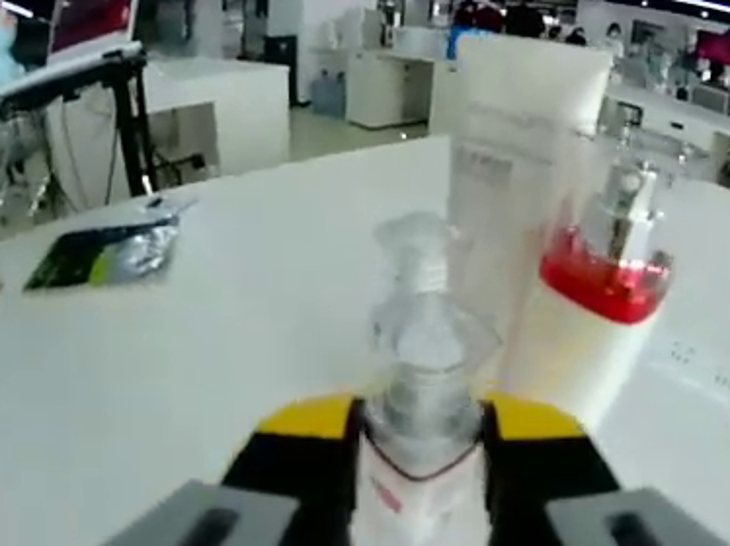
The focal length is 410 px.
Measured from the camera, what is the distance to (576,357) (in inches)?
4.28

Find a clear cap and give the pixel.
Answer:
(426,389)

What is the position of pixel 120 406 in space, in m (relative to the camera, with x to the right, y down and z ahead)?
(-0.146, 0.083, 0.202)

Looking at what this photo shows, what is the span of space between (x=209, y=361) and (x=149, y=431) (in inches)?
2.49

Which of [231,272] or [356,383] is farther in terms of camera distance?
[231,272]

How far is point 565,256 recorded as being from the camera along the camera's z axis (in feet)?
0.354

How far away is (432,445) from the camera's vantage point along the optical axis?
0.099 meters

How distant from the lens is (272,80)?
5.867ft

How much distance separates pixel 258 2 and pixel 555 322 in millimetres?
5947

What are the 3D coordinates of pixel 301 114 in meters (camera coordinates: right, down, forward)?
(-0.734, -1.730, 4.251)

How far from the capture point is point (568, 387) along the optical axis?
115mm

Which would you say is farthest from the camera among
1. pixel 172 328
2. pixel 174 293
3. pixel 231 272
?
pixel 231 272

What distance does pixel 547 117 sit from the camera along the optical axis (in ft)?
0.355

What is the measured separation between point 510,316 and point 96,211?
1.576 ft

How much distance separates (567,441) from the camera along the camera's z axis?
8.5 cm

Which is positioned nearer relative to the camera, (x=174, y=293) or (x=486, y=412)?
(x=486, y=412)

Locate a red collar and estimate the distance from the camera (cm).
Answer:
(594, 311), 10.0 cm

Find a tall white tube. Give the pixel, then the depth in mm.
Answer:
[520,180], 122 mm

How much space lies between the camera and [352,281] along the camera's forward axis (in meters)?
0.318

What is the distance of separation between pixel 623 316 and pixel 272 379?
7.56 inches
